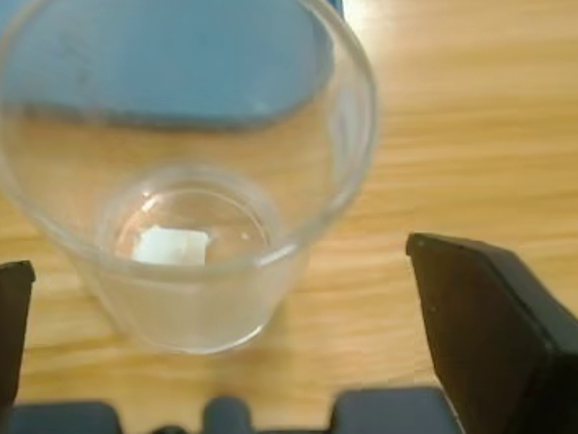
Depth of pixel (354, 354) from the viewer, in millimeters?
~163 millimeters
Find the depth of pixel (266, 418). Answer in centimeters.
~14.8 centimeters
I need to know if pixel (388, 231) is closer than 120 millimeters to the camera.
no
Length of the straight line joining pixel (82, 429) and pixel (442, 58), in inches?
~8.4 inches
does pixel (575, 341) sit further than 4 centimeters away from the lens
yes
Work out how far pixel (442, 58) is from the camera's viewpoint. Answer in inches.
~8.9 inches
